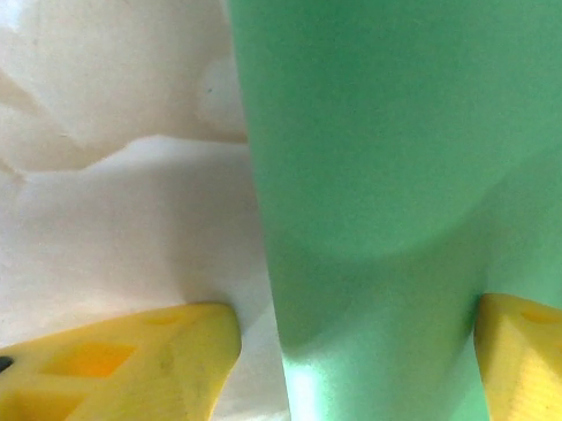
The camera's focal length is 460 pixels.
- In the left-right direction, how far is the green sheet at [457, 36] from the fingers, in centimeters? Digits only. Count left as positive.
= -1.6
